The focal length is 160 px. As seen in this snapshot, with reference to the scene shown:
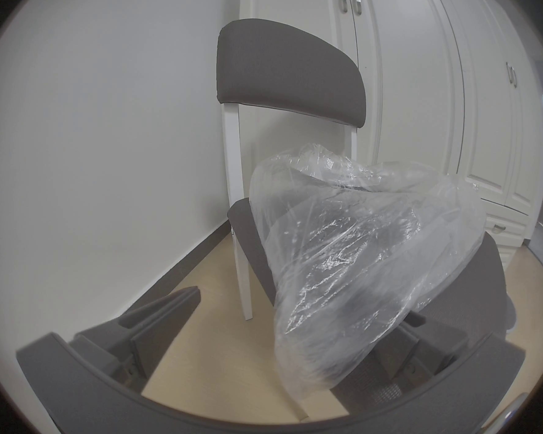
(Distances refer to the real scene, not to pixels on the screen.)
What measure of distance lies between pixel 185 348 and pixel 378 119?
907 mm

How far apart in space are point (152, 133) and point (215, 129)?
14.11 inches

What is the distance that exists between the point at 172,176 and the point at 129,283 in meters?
0.40

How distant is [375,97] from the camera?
346 mm

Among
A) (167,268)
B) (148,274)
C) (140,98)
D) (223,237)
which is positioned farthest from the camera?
(223,237)

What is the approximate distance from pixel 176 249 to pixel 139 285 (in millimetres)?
201

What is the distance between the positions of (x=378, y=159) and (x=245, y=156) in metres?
0.45

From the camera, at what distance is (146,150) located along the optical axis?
15.66 inches

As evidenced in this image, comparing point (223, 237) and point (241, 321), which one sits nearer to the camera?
point (241, 321)

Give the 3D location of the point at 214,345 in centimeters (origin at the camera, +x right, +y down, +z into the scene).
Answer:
(-17.0, 39.2, 38.8)

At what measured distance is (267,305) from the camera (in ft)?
1.75

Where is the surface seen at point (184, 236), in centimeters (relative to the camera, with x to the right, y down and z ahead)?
(-36.7, 8.5, 61.7)

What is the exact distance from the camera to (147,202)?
0.44 m

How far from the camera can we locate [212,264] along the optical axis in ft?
2.36

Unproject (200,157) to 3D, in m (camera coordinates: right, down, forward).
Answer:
(-0.314, -0.265, 0.644)

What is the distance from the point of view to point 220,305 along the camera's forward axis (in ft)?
1.72

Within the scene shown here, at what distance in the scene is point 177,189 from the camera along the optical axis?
553mm

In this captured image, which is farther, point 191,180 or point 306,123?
point 191,180

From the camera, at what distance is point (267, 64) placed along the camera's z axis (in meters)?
0.20

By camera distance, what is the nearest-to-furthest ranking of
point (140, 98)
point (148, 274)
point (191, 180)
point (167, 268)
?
point (140, 98)
point (148, 274)
point (167, 268)
point (191, 180)

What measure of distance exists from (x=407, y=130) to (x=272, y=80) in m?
0.44

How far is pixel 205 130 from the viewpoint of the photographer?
638 millimetres

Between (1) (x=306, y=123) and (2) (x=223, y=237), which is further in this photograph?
(2) (x=223, y=237)
